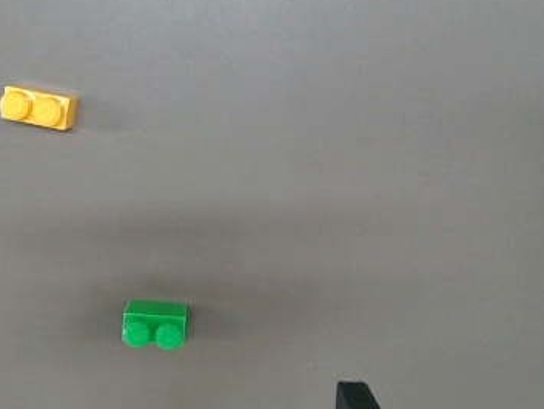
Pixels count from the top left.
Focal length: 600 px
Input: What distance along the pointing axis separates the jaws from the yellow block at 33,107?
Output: 0.406 meters along the approach axis.
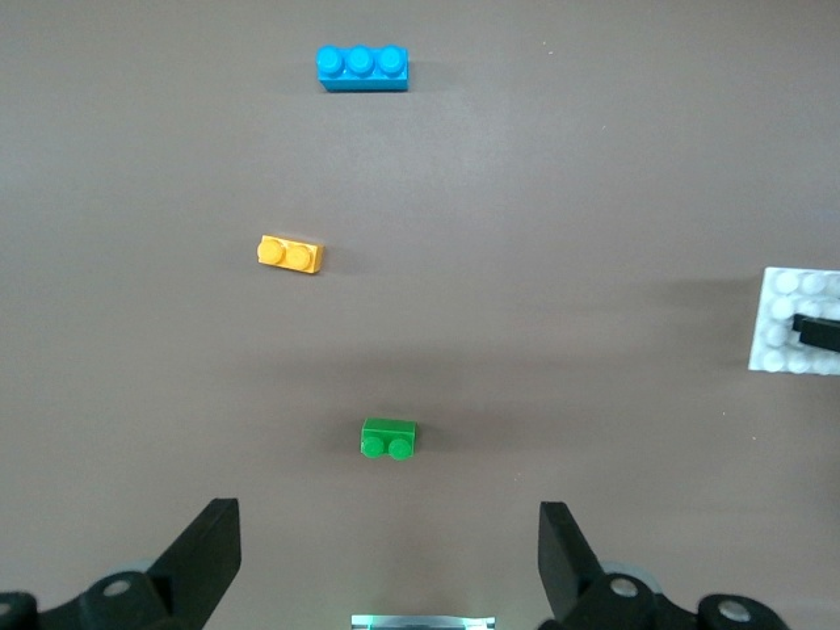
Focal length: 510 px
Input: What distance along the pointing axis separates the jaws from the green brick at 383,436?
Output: 0.424 meters along the approach axis.
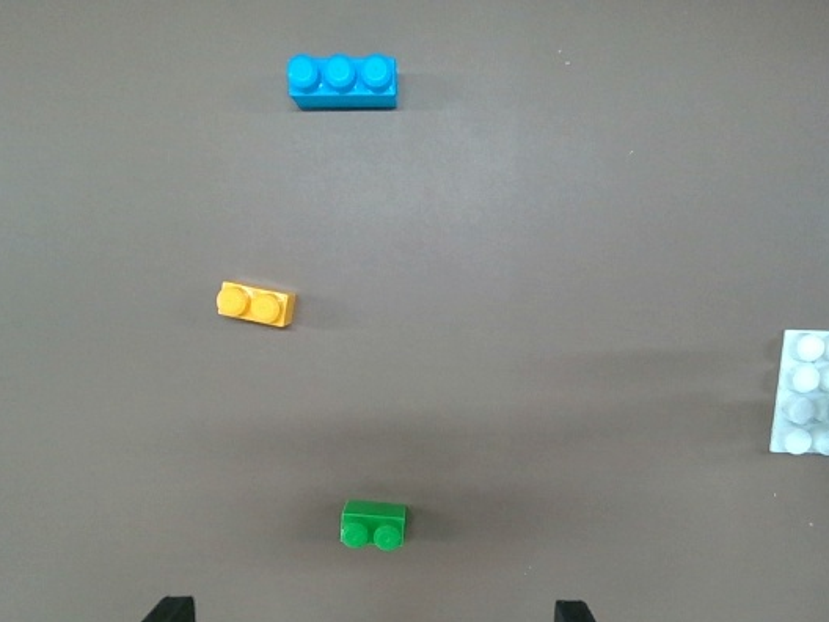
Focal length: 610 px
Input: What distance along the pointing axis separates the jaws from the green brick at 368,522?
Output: 0.424 meters along the approach axis.
